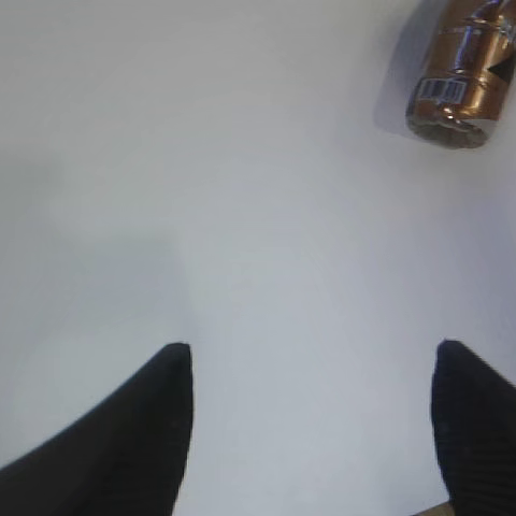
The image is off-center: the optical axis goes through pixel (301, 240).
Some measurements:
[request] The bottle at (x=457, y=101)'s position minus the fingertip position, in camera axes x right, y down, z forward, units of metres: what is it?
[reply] (0.091, -0.115, 0.199)
